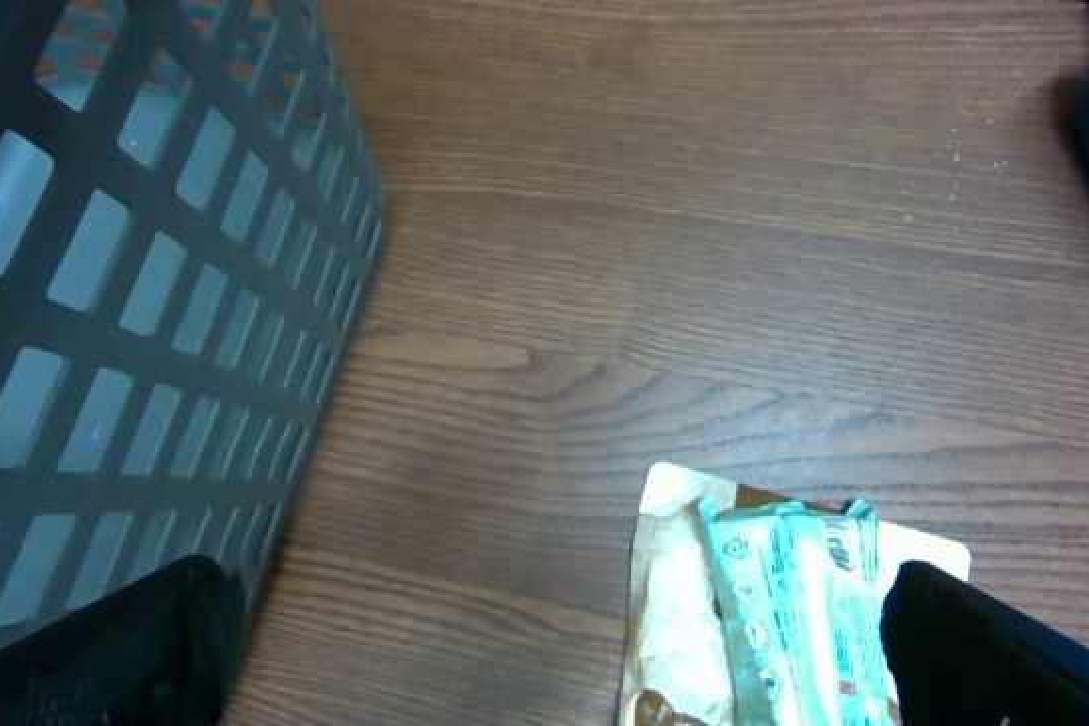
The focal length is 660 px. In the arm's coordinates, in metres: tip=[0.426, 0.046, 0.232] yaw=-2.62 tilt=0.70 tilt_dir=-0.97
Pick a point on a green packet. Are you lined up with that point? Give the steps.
Green packet: at (791, 553)
Spot straight below the gripper: (572, 548)
Offset right in the image ≈ 0.096 m
Offset up in the image ≈ 0.000 m
Image right, in the arm's axes = (cos(yaw), sin(yaw)) = (cos(-2.62), sin(-2.62)) = (-0.867, -0.498)
Image up, in the arm's axes = (-sin(yaw), cos(yaw)) = (0.498, -0.867)
Move = offset right × image right + offset up × image up = 0.096 × (-0.867, -0.498) + 0.000 × (0.498, -0.867) = (-0.083, -0.048) m
Goal = tip + move = (0.426, 0.046) + (-0.083, -0.048) = (0.343, -0.002) m
Distance to move = √((-0.083)² + (-0.048)²) = 0.096 m
Lined up (within 0.02 m)? 0.096 ≥ 0.02, so no
